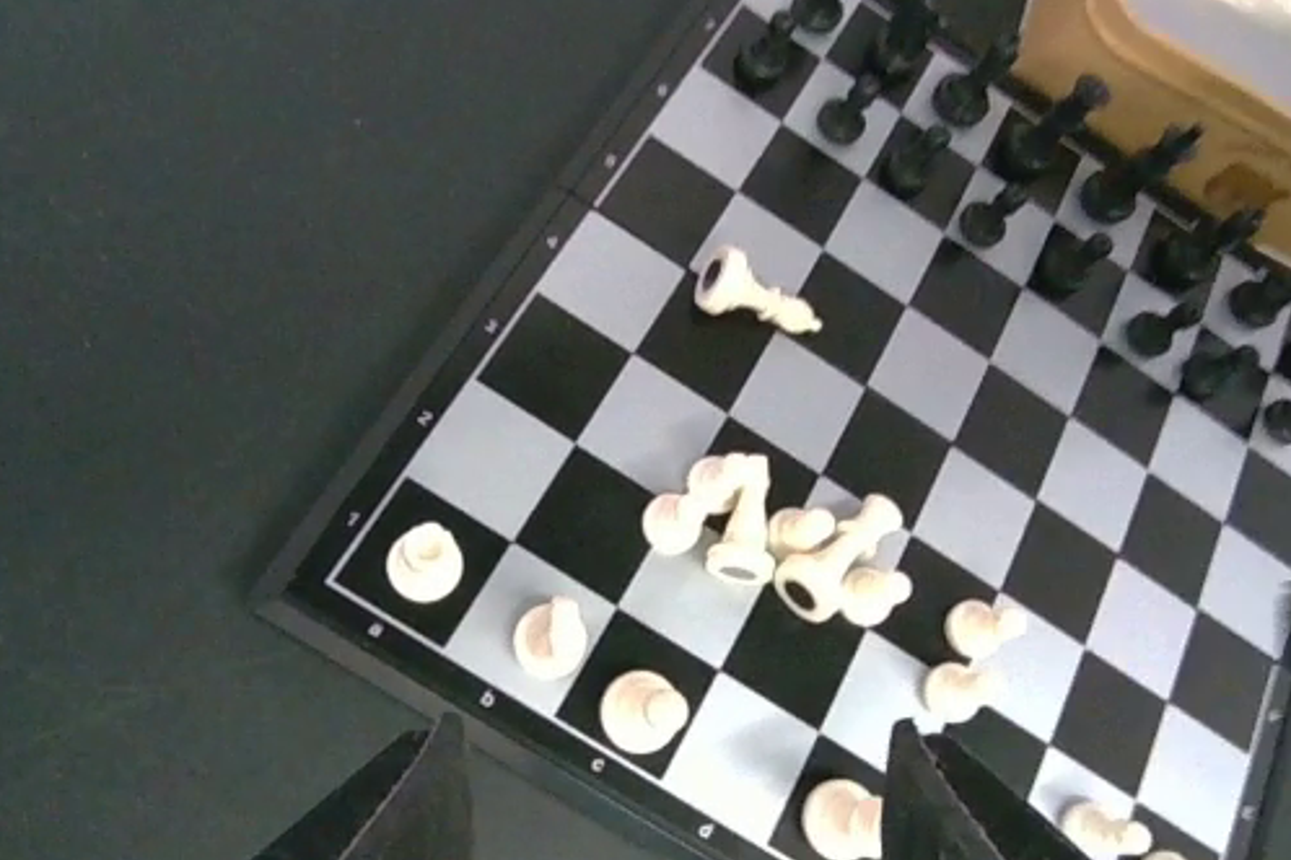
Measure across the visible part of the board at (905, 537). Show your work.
Physical size ≈ 27.2 cm
Endpoints: (507, 252), (1261, 792)
Size in pixels = sqrt((1261 - 507)^2 + (792 - 252)^2) = 927 px
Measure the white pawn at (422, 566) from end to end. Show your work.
Physical size ≈ 1.9 cm
Endpoints: (396, 593), (453, 536)
Size in pixels = sqrt((453 - 396)^2 + (593 - 536)^2) = 81 px
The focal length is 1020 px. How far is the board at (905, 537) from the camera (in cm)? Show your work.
Depth = focal length * physical size / size in pixels = 1020 * 27.2 / 927 = 29.9 cm
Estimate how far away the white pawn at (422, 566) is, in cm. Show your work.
Depth = focal length * physical size / size in pixels = 1020 * 1.9 / 81 = 23.9 cm
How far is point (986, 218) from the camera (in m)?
0.322
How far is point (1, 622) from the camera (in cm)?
23.6
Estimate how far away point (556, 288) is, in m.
0.282
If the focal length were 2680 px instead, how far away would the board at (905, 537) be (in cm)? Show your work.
Depth = focal length * physical size / size in pixels = 2680 * 27.2 / 927 = 78.6 cm
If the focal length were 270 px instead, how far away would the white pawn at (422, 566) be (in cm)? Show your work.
Depth = focal length * physical size / size in pixels = 270 * 1.9 / 81 = 6.3 cm
